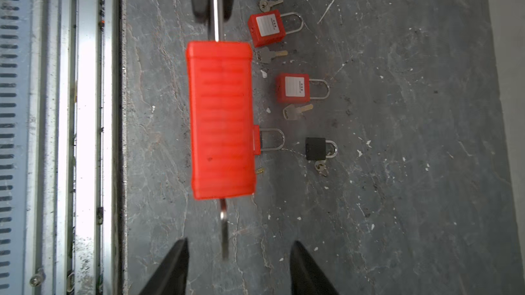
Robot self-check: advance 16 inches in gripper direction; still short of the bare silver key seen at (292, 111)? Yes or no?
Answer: No
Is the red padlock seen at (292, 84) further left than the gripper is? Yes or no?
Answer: No
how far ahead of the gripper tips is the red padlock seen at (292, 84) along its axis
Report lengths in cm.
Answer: 24.5
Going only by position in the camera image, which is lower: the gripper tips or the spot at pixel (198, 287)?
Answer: The spot at pixel (198, 287)
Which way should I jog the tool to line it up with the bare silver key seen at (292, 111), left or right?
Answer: right
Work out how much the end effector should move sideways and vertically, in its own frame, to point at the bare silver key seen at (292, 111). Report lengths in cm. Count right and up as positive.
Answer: (8.5, -4.4)
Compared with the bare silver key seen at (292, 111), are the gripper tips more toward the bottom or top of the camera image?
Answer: Bottom
